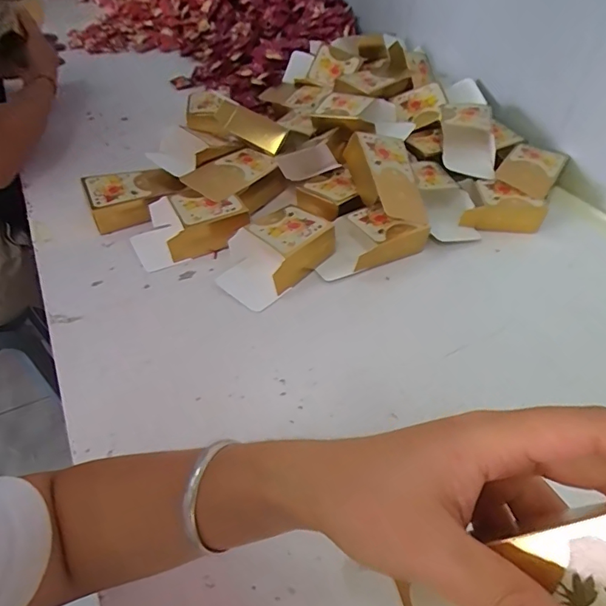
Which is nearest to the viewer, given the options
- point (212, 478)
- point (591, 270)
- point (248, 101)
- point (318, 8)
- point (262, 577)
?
point (212, 478)

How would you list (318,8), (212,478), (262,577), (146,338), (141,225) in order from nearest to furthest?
(212,478)
(262,577)
(146,338)
(141,225)
(318,8)

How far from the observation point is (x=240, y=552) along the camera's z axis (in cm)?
33.3

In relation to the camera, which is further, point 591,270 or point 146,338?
point 591,270

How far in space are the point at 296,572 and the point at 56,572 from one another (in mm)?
151

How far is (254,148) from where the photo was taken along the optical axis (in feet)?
2.216

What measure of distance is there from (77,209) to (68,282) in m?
0.131

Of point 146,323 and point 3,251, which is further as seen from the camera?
point 3,251

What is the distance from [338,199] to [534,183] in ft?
0.865

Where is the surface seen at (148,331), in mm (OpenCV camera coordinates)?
(-160, 30, 484)

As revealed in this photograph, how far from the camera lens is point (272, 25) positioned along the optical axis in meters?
1.025

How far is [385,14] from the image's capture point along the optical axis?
0.926 meters

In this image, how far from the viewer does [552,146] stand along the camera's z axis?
689 millimetres

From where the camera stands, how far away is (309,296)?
518 millimetres

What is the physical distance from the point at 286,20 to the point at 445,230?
0.700m

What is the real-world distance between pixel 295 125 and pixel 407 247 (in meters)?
0.317

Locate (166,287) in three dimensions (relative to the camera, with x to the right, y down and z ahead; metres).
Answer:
(-0.157, -0.018, 0.535)

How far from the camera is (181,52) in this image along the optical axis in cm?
103.7

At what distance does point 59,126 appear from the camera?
84.1cm

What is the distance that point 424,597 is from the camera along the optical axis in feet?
0.547

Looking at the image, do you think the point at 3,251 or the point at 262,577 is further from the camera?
the point at 3,251

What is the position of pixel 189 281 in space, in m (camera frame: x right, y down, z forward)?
(-0.131, -0.025, 0.540)

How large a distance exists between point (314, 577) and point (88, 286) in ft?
1.265
